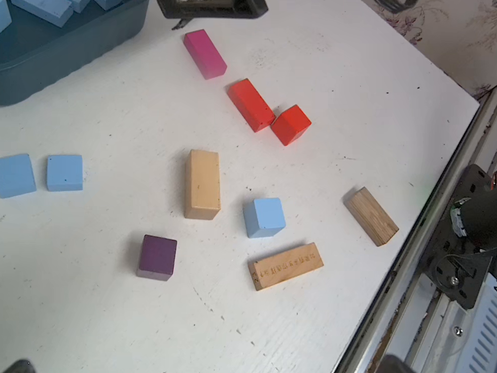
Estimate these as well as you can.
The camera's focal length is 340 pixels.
Query: Estimate the camera's range to the neighbour cube @ x=158, y=252. Answer in cm.
Result: 29.4 cm
Query: How wide must the gripper open to fit around the small matte sky-blue cube @ x=262, y=212 in cm?
Result: 3.8 cm
